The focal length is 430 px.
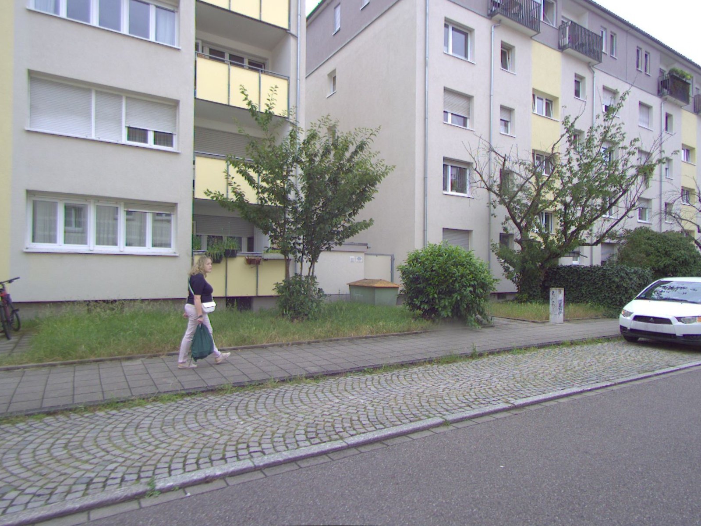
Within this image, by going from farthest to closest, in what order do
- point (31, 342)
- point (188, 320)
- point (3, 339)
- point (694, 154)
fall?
point (694, 154) > point (3, 339) > point (31, 342) > point (188, 320)

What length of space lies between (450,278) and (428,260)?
2.28ft

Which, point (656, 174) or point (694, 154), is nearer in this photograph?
point (656, 174)

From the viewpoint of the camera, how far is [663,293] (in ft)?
37.8

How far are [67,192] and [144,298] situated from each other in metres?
3.21

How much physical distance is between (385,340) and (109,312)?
598 centimetres

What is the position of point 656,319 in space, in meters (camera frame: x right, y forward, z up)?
(6.49, 9.38, -1.16)

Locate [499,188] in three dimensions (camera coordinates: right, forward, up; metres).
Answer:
(6.07, 17.84, 2.91)

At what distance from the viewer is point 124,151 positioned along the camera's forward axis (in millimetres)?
11200

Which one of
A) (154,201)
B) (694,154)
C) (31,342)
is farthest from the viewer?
(694,154)

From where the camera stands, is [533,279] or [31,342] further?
[533,279]

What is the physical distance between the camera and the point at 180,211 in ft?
39.4

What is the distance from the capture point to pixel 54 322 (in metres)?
8.02

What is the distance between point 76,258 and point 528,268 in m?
14.7

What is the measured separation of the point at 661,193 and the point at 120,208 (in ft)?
102

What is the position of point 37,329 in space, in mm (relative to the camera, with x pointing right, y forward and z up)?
(-5661, 7623, -1156)

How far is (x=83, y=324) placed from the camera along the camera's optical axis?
8068mm

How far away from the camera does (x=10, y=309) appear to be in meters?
8.36

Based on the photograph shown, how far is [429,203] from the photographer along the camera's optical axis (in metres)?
17.2

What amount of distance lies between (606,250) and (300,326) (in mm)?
17945

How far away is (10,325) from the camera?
8.87 meters

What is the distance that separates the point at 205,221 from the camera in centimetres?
1418

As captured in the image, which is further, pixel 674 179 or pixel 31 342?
pixel 674 179
